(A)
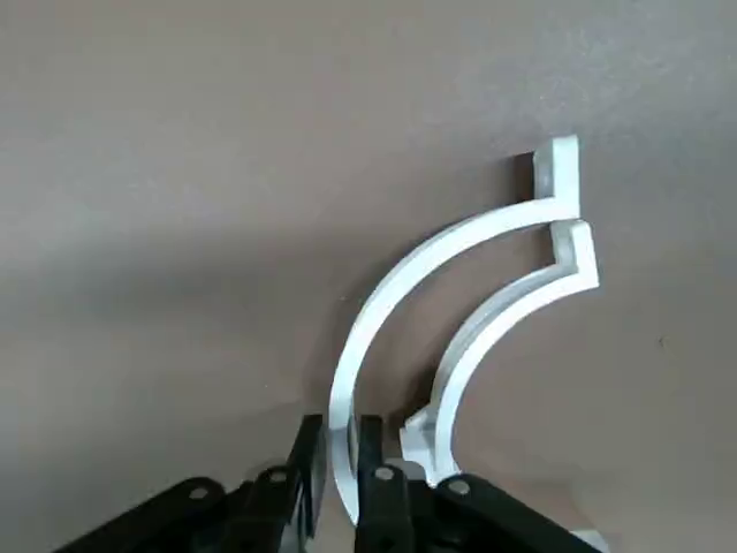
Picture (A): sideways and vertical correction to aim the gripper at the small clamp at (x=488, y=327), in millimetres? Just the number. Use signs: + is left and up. (-49, +38)
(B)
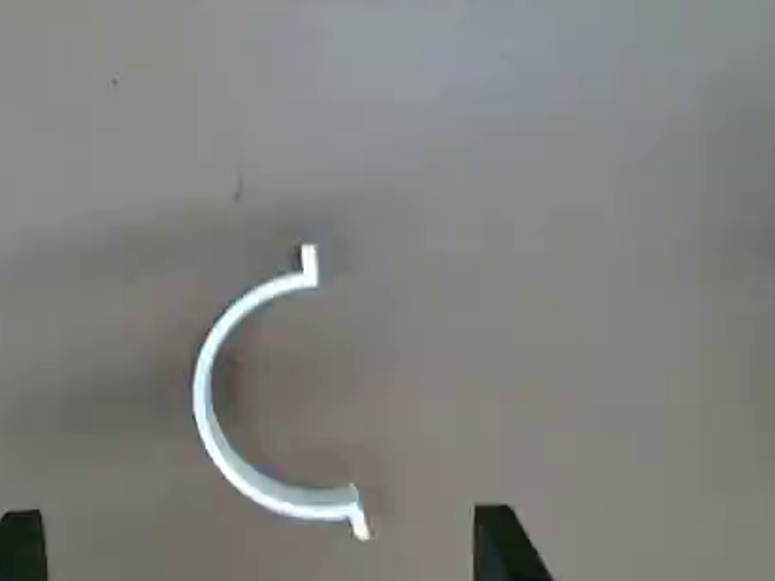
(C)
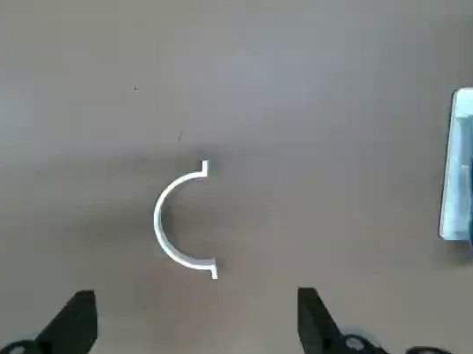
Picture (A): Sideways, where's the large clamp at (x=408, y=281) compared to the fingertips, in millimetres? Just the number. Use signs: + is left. -21
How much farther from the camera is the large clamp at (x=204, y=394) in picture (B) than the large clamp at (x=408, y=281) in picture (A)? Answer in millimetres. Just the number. 312
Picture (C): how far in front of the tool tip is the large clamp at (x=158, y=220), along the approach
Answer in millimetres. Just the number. 392
